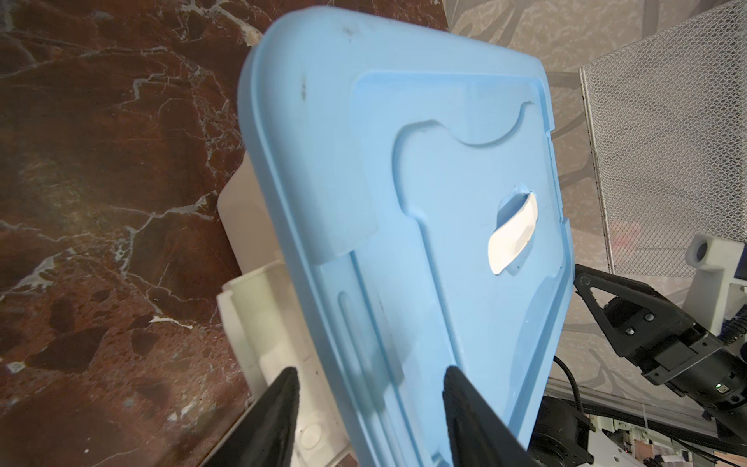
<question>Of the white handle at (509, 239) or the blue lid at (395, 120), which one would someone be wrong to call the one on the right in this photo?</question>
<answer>The blue lid</answer>
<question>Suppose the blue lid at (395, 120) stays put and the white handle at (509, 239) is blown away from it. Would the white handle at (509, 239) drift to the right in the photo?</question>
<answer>Yes</answer>
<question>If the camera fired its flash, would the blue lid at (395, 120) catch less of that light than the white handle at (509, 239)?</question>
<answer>No</answer>
